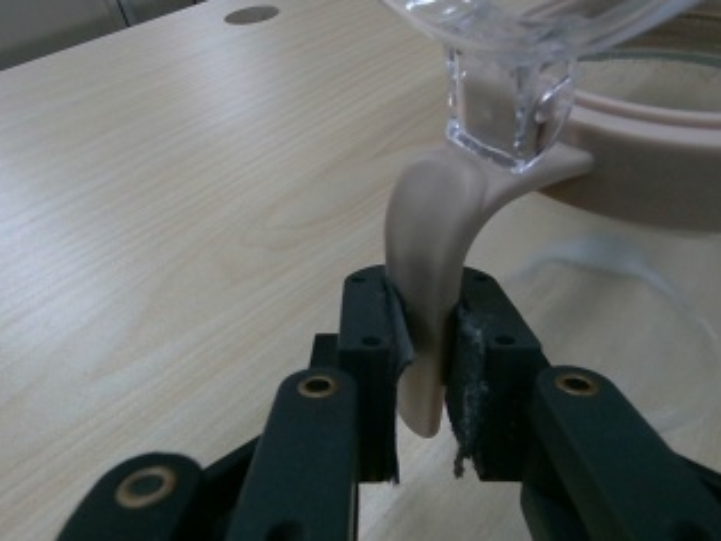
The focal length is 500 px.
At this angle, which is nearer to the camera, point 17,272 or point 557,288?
point 557,288

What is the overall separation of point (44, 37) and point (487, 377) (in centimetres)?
168.4

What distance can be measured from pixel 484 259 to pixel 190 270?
0.118 meters

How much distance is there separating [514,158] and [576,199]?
1.4 centimetres

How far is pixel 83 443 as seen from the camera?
0.152 meters

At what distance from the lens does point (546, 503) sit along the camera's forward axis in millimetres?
69

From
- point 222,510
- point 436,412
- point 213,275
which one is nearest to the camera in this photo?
point 222,510

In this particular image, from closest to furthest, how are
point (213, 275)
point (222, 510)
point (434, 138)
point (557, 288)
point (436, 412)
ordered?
point (222, 510)
point (436, 412)
point (557, 288)
point (213, 275)
point (434, 138)

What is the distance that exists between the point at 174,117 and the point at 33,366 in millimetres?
185

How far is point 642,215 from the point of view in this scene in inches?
2.62

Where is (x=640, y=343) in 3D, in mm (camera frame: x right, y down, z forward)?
(90, 23, 155)

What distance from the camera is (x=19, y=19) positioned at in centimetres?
131.7

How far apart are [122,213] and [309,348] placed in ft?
0.426

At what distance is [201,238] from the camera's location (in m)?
0.218

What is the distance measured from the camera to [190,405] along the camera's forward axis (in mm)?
157

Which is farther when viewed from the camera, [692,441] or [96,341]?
[96,341]

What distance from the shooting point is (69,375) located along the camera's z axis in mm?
171

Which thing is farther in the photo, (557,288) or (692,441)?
(557,288)

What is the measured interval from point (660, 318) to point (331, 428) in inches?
5.71

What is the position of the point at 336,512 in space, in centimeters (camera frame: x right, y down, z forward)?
(-0.2, 2.4, 4.9)

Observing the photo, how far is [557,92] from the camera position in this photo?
0.196 ft

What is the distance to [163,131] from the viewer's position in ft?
0.974

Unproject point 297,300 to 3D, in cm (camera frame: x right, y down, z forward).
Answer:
(-2.3, 1.1, 18.5)
